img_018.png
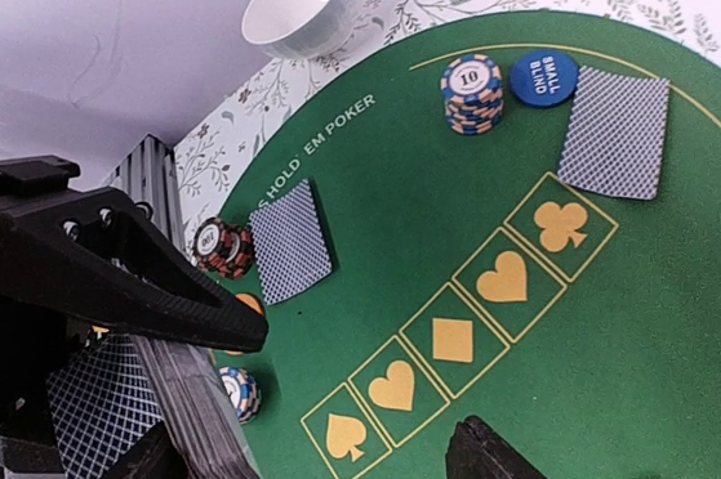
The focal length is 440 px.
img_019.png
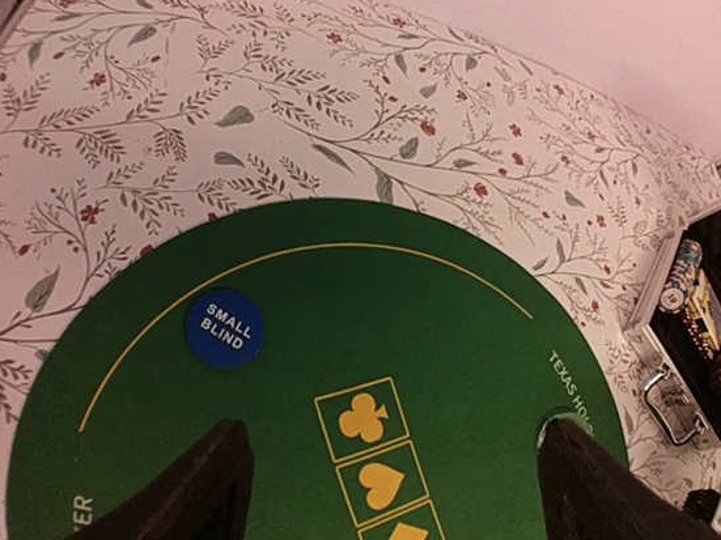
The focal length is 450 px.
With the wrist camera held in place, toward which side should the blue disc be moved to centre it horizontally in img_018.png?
Left
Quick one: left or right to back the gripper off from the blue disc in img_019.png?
Right
